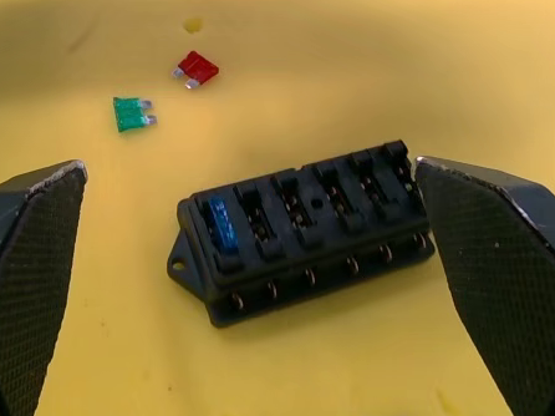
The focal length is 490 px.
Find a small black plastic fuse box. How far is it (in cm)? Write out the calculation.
Location: (266, 243)
Opposite edges: (276, 173), (312, 297)
Apparent size = √((312 - 276)² + (297 - 173)²) = 129 px
Real size ≈ 4.9 cm
Depth = focal length × real size / apparent size = 490 × 4.9 / 129 = 18.6 cm
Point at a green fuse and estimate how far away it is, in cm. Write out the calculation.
Location: (128, 110)
Opposite edges: (115, 115), (151, 108)
Apparent size = √((151 - 115)² + (115 - 108)²) = 37 px
Real size ≈ 1.9 cm
Depth = focal length × real size / apparent size = 490 × 1.9 / 37 = 25.2 cm
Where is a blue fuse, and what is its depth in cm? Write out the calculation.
Location: (228, 243)
Opposite edges: (216, 197), (230, 251)
Apparent size = √((230 - 216)² + (251 - 197)²) = 56 px
Real size ≈ 2.1 cm
Depth = focal length × real size / apparent size = 490 × 2.1 / 56 = 18.4 cm
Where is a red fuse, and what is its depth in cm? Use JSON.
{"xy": [195, 66], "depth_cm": 26.0}
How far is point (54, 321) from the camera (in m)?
0.083
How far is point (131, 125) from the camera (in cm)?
23.5
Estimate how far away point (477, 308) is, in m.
0.081
